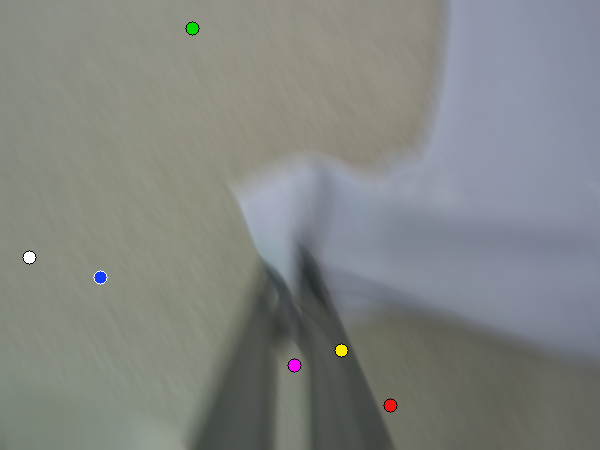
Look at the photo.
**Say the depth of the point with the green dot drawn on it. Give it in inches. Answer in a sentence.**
The range from the camera to the point with the green dot drawn on it is 7.0 inches.

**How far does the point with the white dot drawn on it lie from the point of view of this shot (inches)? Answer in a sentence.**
The depth of the point with the white dot drawn on it is 5.6 inches.

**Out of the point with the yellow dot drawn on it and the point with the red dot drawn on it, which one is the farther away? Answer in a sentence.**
Comparing how far the point with the yellow dot drawn on it and the point with the red dot drawn on it are from the camera, the farther is the point with the red dot drawn on it.

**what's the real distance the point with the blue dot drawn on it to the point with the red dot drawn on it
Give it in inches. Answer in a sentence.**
A straight line from the point with the blue dot drawn on it to the point with the red dot drawn on it would be 5.5 inches long.

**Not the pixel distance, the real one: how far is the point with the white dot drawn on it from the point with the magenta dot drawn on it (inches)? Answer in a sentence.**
As the crow flies, the point with the white dot drawn on it to the point with the magenta dot drawn on it is 5.2 inches.

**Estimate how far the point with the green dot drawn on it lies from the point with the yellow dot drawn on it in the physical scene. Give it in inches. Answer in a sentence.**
The real-world distance between the point with the yellow dot drawn on it and the point with the green dot drawn on it is approximately 7.7 inches.

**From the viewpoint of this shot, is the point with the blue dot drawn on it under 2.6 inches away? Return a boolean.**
False

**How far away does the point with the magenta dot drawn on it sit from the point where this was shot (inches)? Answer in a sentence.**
The distance from the camera to the point with the magenta dot drawn on it comes out to 5.2 inches.

